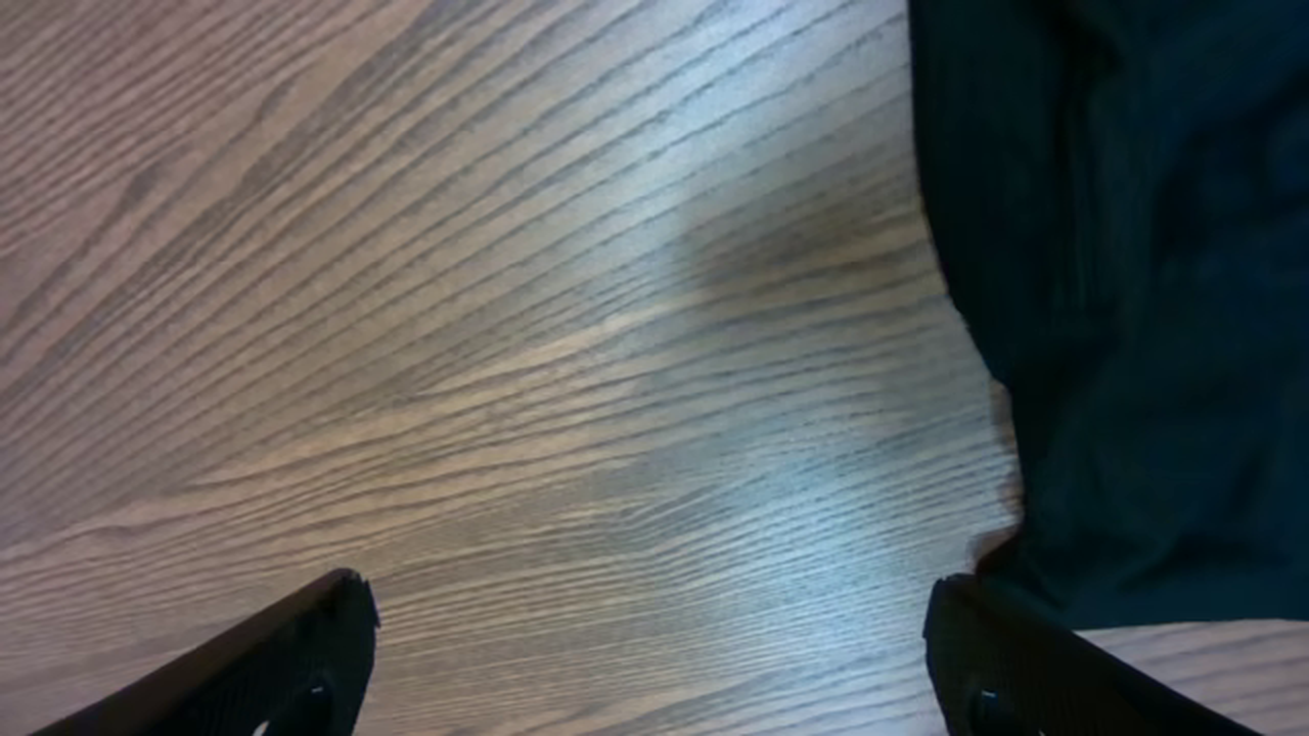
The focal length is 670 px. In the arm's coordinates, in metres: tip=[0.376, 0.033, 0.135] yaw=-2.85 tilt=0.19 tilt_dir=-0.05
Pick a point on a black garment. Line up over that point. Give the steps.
Black garment: pixel (1111, 111)
Going straight down, the gripper lands at: (727, 320)
Error right in the picture ≈ 0.089 m
Error up in the picture ≈ 0.067 m
Picture right, in the arm's axes = (cos(yaw), sin(yaw)) = (cos(-2.85), sin(-2.85)) = (-0.958, -0.287)
Picture up, in the arm's axes = (-sin(yaw), cos(yaw)) = (0.287, -0.958)
Move = error right * picture right + error up * picture up = 0.089 * (-0.958, -0.287) + 0.067 * (0.287, -0.958) = (-0.066, -0.090) m
New position = tip + move = (0.376, 0.033) + (-0.066, -0.090) = (0.310, -0.057) m
Distance to move = sqrt((-0.066)^2 + (-0.090)^2) = 0.112 m
Already lined up (within 0.02 m)? 0.112 >= 0.02, so no
